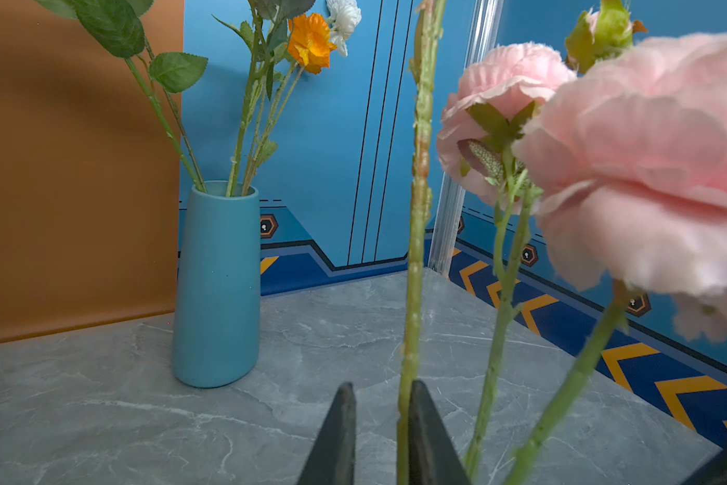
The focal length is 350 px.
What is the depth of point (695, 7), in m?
0.521
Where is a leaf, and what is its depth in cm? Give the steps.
Pixel: (174, 69)
Opposite edges: (171, 92), (181, 52)
Apparent size = √((181 - 171)² + (92 - 52)²) = 41 px
Actual size ≈ 3.5 cm
Depth = focal length × actual size / apparent size = 350 × 3.5 / 41 = 29.9 cm
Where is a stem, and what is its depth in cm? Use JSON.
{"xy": [147, 91], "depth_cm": 32.3}
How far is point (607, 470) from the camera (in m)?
0.392
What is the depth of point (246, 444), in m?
0.351
